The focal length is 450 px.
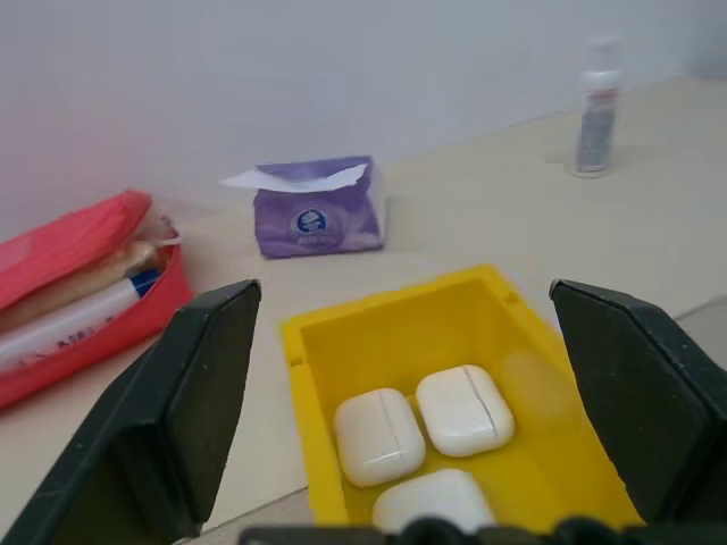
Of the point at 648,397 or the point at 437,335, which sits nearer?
the point at 648,397

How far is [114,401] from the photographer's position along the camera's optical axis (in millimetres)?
61

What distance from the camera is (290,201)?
0.393m

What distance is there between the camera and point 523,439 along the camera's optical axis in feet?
0.728

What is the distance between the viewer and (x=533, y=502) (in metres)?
0.198

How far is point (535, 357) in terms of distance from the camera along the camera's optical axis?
0.192 m

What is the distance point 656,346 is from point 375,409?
179 mm

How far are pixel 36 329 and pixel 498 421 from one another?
0.305 metres

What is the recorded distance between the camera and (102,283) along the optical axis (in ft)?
1.104

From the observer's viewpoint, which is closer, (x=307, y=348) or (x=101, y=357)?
(x=307, y=348)

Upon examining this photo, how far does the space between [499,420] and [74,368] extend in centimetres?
29.4

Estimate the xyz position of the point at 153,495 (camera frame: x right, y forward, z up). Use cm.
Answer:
(-3.0, 6.3, -3.1)

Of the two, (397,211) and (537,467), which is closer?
(537,467)

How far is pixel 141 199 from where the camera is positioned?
393 millimetres

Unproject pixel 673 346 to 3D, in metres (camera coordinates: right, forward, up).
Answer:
(0.048, 0.068, -0.011)

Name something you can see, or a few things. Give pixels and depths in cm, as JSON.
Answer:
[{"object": "glossy yellow bin", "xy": [518, 329], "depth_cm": 20.1}]

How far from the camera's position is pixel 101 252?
1.095 ft
